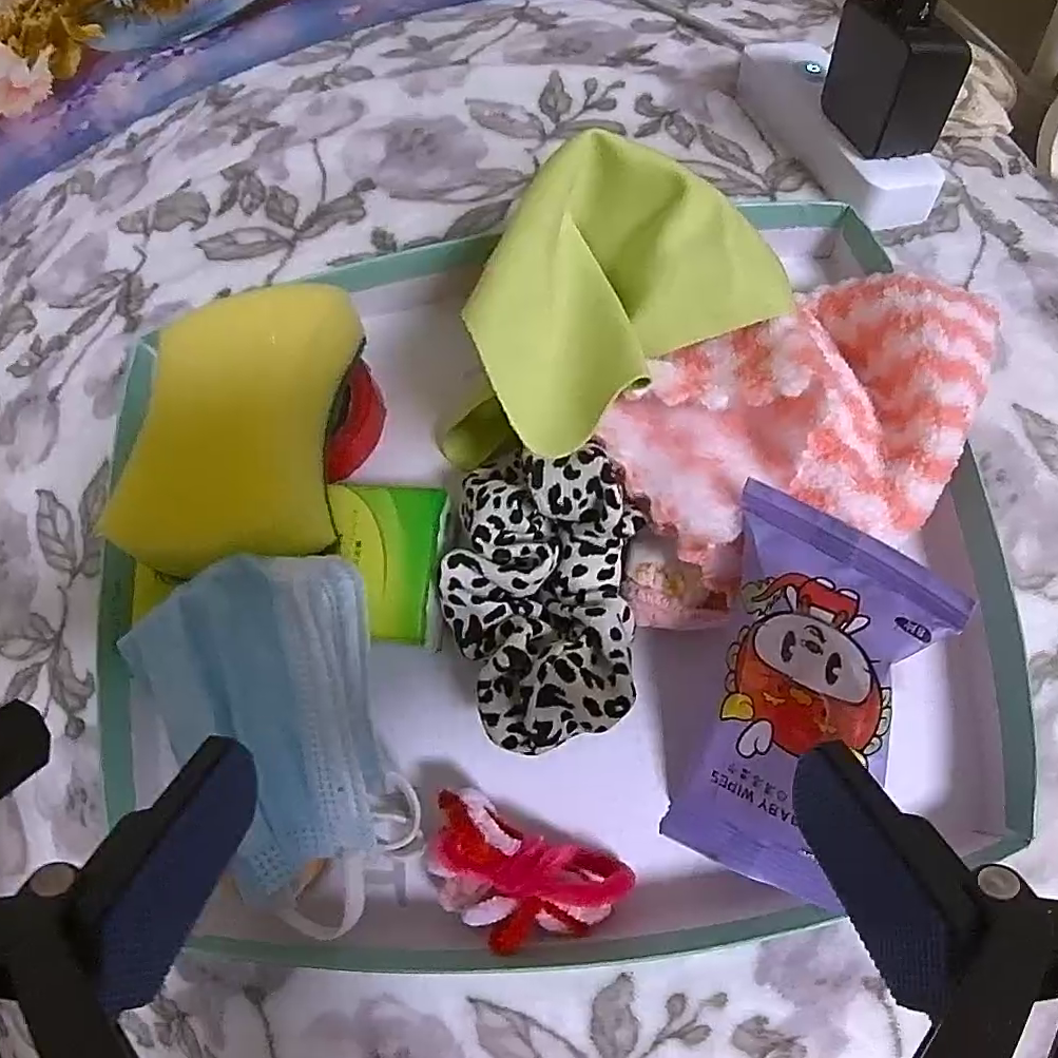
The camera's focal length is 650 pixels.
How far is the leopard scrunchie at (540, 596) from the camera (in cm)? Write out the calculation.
Physical size ~ 5.3 cm
Edge pixels: (436, 590), (628, 600)
Size in pixels = sqrt((628 - 436)**2 + (600 - 590)**2) = 192 px
Distance = focal length * physical size / size in pixels = 650 * 5.3 / 192 = 17.9 cm
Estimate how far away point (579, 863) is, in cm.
17.5
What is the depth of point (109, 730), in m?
0.187
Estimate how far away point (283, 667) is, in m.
0.159
